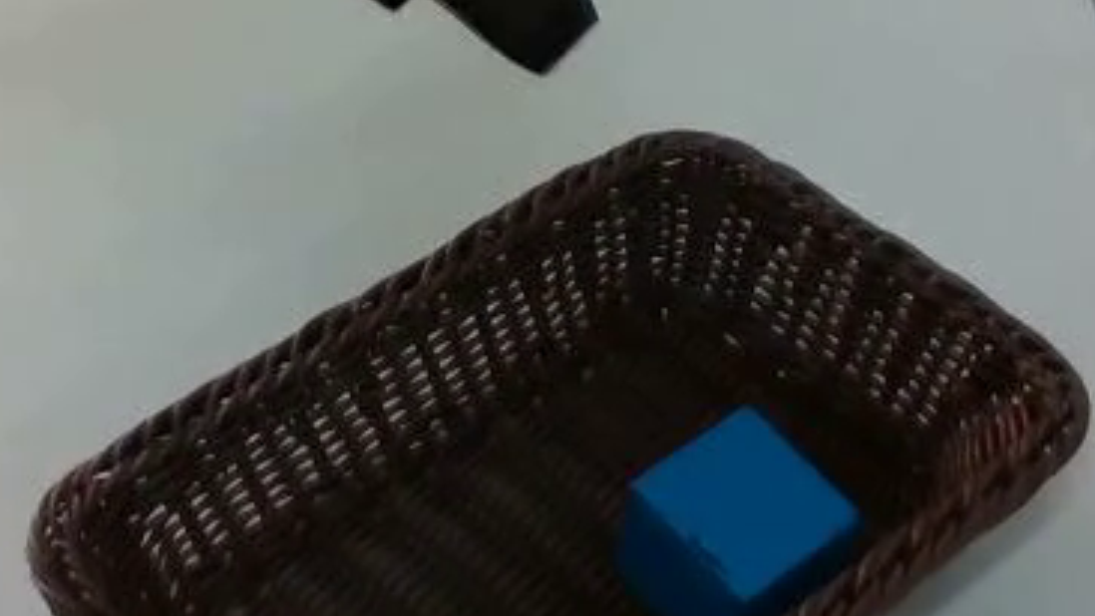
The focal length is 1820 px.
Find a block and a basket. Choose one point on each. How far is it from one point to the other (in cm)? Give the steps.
Block: at (737, 527), depth ≈ 53.7 cm
Basket: at (324, 566), depth ≈ 59.8 cm
Difference across the image ≈ 12.7 cm
Depth difference = 59.8 - 53.7 = 6.1 cm
Straight-line distance = √(difference across the image² + depth difference²) = √(12.7² + 6.1²) = 14.1 cm
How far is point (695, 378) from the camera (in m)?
0.66
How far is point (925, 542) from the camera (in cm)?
52.8
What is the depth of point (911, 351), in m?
0.61
